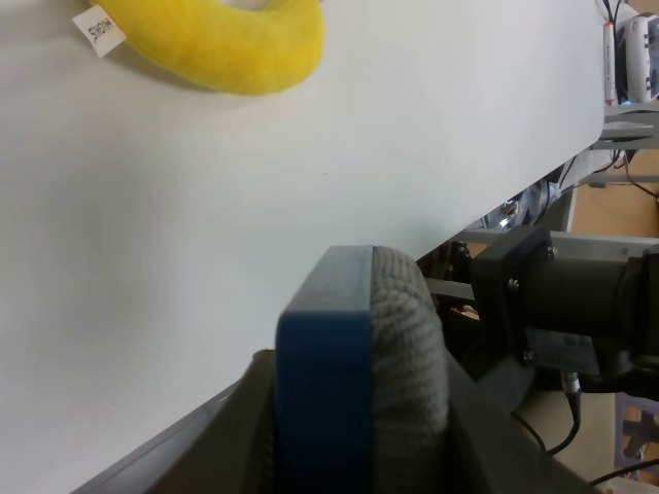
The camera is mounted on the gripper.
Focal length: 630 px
Let me know the depth of the spot at (577,130). Answer: ~77.0 cm
Check if the spot at (484,324) is closer to camera than the spot at (280,376). (yes/no) Answer: no
Estimate depth: the spot at (488,352). Answer: ~54.9 cm
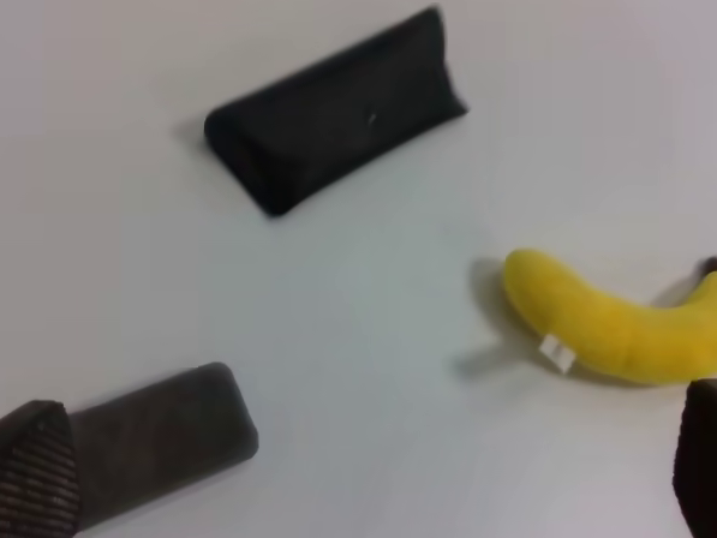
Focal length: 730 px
Let me know the depth of the spot at (261,318). Answer: ~43.6 cm
Check if the spot at (586,229) is closer to camera than the spot at (93,518). (yes/no) Answer: no
Estimate depth: the spot at (388,510). Answer: ~41.3 cm
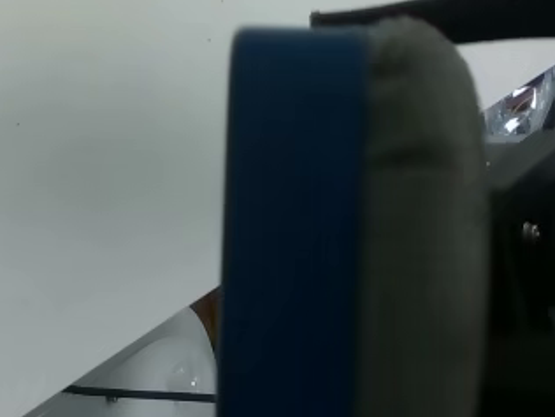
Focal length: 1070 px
Let me know the depth of the spot at (57,41). Answer: ~40.4 cm
Estimate depth: the spot at (106,168). Answer: ~43.1 cm
